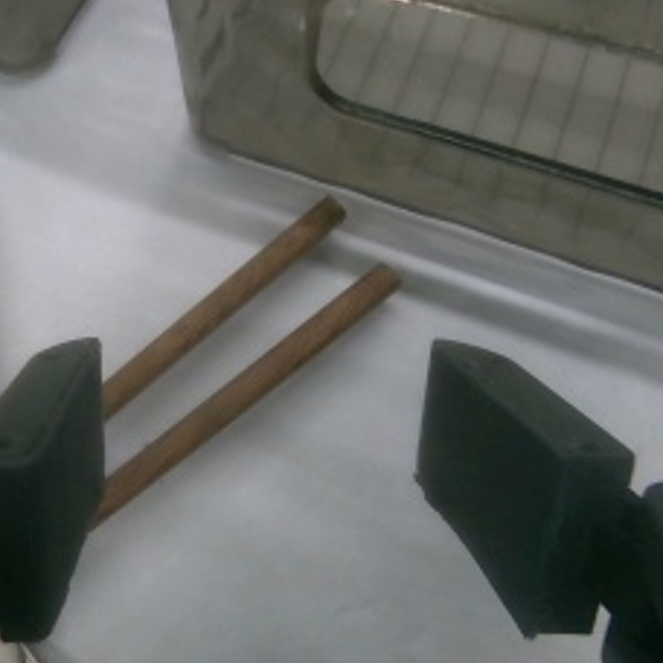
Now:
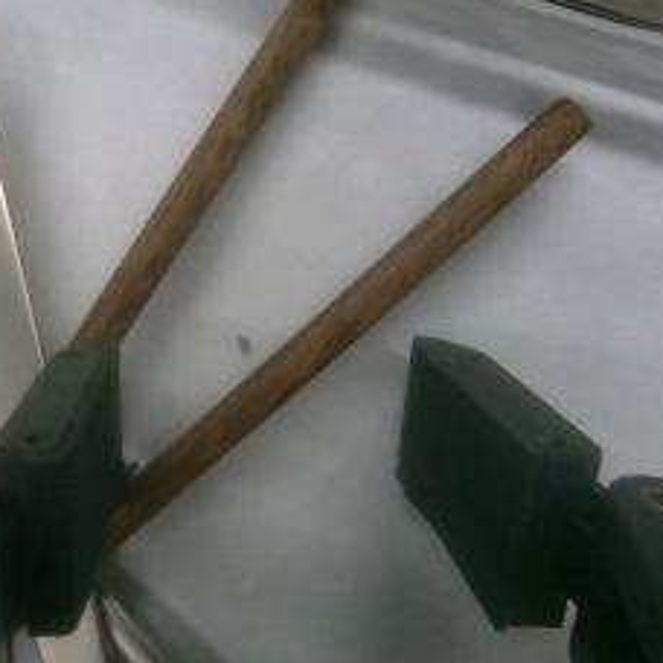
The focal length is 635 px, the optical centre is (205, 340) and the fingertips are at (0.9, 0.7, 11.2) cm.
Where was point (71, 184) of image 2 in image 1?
[16, 323]
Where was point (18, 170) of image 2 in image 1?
out of view
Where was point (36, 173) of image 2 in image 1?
out of view
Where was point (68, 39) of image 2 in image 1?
[22, 212]
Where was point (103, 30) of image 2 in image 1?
[50, 207]
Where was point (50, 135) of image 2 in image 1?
[4, 285]
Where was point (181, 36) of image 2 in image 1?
[110, 213]
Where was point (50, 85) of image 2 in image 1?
[5, 245]
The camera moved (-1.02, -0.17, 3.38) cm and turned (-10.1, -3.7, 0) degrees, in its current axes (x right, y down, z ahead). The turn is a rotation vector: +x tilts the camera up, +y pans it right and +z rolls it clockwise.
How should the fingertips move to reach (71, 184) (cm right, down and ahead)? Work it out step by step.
In image 1: (16, 323)
Lens distortion: small, but the point shifts too little to triangulate reliably
Depth ≈ 12.3 cm
Right of the camera = (x - centre x) · depth / focal length = (71 - 205) · 12.3 / 635 = -2.6 cm
Down from the camera = (y - centre y) · depth / focal length = (184 - 340) · 12.3 / 635 = -3.0 cm
Offset = (right, down, depth) - fingertips = (-2.6, -3.0, 12.3) - (0.9, 0.7, 11.2) = (-3.5, -3.7, 1.1) cm
Between the fingers? no
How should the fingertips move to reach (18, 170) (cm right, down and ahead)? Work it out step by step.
In image 1: out of view, so can't triangulate
Depth ≈ 12.5 cm
Right of the camera = (x - centre x) · depth / focal length = (18 - 205) · 12.5 / 635 = -3.7 cm
Down from the camera = (y - centre y) · depth / focal length = (170 - 340) · 12.5 / 635 = -3.3 cm
Offset = (right, down, depth) - fingertips = (-3.7, -3.3, 12.5) - (0.9, 0.7, 11.2) = (-4.6, -4.0, 1.3) cm
Between the fingers? no
